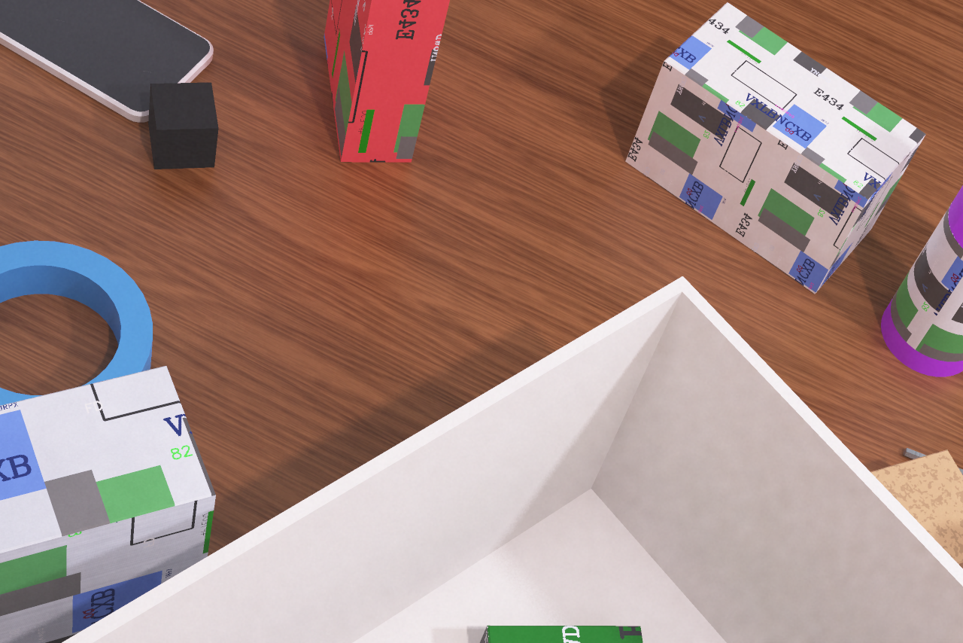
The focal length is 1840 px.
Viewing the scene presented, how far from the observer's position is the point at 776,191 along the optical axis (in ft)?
3.24

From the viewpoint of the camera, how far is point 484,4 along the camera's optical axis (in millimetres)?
1101

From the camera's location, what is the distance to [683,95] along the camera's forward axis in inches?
38.89

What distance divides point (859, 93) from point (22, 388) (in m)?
0.47

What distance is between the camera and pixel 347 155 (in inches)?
39.56

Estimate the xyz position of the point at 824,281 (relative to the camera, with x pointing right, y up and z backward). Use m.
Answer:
(0.190, 0.022, -1.018)

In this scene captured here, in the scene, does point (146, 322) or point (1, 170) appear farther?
point (1, 170)

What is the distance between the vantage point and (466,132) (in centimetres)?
103.9

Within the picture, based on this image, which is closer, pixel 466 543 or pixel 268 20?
pixel 466 543

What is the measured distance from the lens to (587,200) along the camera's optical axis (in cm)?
102.7

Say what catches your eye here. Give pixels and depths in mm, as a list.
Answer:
- block [183,125]: 962 mm

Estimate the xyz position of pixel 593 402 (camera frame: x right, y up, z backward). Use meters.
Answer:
(0.050, -0.036, -0.814)

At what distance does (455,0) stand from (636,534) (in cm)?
36.8

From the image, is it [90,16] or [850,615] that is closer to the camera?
[850,615]

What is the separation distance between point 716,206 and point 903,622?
0.33 meters

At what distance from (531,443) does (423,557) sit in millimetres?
73

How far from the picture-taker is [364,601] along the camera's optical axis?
80.9cm

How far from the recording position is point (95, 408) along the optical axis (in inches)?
28.00
